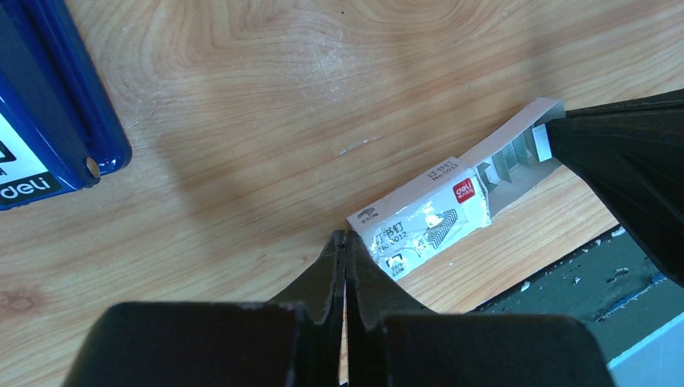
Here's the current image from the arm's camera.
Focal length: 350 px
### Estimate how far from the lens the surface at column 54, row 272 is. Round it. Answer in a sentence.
The distance from the camera to the surface at column 54, row 272 is 5 inches.

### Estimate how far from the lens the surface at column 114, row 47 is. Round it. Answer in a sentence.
The distance from the camera to the surface at column 114, row 47 is 4 inches.

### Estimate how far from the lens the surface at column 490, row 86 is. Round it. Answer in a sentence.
The distance from the camera to the surface at column 490, row 86 is 6 inches.

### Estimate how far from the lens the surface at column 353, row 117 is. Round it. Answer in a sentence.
The distance from the camera to the surface at column 353, row 117 is 5 inches.

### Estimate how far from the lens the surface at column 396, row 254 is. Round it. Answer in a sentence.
The distance from the camera to the surface at column 396, row 254 is 6 inches.

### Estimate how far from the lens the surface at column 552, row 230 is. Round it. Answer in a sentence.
The distance from the camera to the surface at column 552, row 230 is 8 inches.

